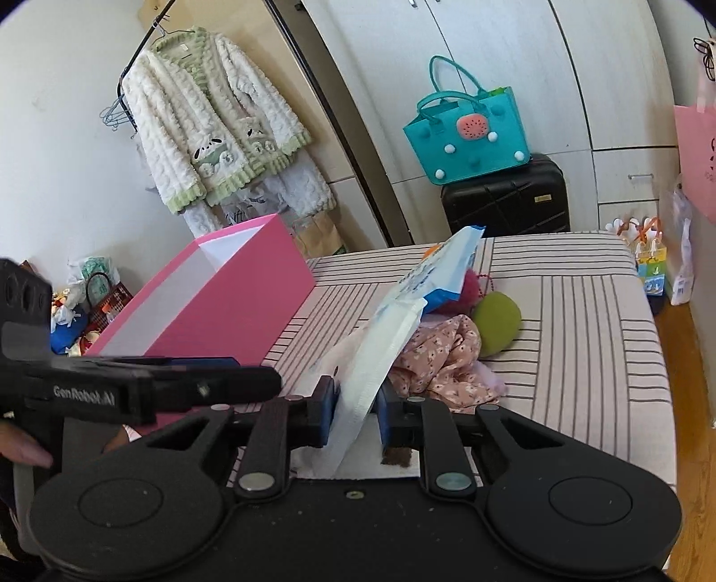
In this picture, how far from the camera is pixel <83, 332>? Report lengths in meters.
That's 0.954 meters.
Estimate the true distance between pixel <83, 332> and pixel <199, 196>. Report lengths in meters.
Roughly 0.710 meters.
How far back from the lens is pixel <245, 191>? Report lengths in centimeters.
About 135.2 centimeters from the camera.
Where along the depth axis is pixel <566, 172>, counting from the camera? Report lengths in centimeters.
Its depth is about 81.5 centimeters.
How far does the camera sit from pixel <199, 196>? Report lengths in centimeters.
The depth is 87.5 centimeters.
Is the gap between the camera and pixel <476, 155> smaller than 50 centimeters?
No.
